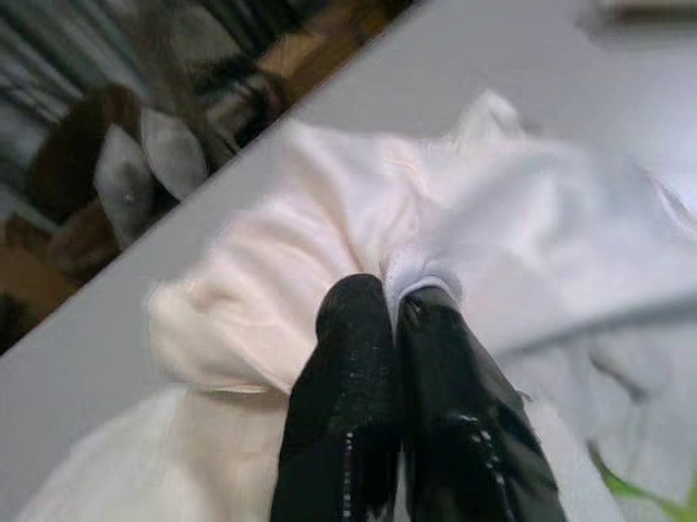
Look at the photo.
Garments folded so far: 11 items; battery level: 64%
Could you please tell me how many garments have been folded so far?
So far, 11 garments have been folded.

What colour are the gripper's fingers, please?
Black.

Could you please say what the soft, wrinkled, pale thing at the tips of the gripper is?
It is a piece of white fabric, possibly a garment.

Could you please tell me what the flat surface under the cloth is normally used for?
It looks like a tabletop, which is normally used for placing things on while working.

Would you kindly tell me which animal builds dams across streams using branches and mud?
Beavers build dams across streams using branches and mud.

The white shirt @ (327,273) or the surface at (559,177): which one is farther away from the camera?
the surface at (559,177)

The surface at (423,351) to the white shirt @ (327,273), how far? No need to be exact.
around 6 centimetres

